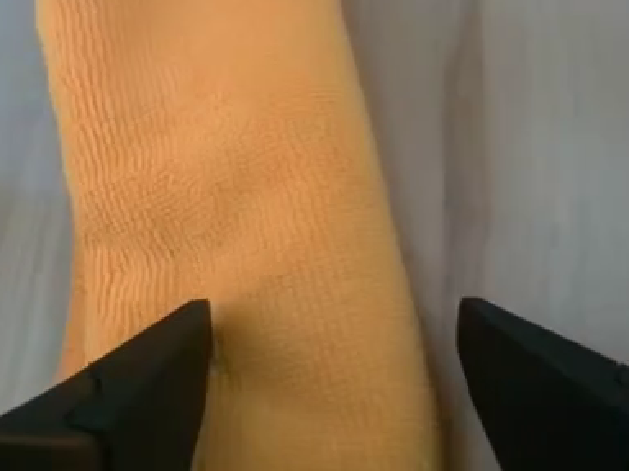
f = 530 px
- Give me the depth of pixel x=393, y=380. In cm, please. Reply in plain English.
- Pixel x=393, y=380 sits about 10.6 centimeters away.
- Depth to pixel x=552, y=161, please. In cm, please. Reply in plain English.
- It's roughly 11.8 centimeters from the lens.
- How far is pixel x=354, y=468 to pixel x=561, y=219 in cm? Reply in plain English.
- It's about 6.6 centimeters.
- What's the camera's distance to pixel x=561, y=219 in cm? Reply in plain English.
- 11.4 centimeters, roughly.
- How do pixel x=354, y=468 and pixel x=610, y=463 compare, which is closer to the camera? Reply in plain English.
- Pixel x=610, y=463 is closest.
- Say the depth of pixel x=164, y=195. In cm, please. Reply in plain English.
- Depth: 12.8 centimeters.
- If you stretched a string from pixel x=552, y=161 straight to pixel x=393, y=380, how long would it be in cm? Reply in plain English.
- About 5.9 centimeters, straight-line.
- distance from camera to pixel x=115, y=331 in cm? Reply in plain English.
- Somewhere near 12.1 centimeters.
